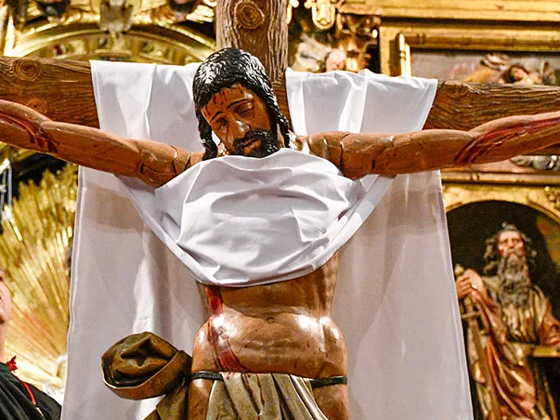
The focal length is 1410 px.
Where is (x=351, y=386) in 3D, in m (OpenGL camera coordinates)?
(0.18, -0.44, -3.55)

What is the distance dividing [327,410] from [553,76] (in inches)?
233

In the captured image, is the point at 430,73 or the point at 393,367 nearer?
the point at 393,367

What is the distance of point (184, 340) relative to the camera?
3496 millimetres

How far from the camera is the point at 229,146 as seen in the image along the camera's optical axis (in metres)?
3.38

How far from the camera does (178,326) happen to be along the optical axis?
3.51m

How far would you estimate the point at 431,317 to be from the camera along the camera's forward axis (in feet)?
11.9

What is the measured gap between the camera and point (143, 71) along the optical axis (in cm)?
370

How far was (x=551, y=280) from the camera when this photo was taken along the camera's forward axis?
822 cm

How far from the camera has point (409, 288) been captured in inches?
143

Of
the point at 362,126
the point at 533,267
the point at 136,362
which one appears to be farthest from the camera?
the point at 533,267

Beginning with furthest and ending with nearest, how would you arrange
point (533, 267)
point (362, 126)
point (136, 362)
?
point (533, 267), point (362, 126), point (136, 362)

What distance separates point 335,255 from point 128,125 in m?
0.66

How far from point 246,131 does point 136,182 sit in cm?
32

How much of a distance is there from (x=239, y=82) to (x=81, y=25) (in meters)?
4.54

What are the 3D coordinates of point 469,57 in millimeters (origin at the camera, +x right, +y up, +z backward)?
(1162, 938, -8725)

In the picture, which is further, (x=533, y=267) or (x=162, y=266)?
(x=533, y=267)

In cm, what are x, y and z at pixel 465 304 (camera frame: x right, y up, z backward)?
(103, -52, -791)

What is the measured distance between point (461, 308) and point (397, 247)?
441cm

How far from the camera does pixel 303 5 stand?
8.02 meters

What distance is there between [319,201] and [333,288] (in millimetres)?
231

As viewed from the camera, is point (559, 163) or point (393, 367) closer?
point (393, 367)

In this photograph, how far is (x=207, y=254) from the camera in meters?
3.23
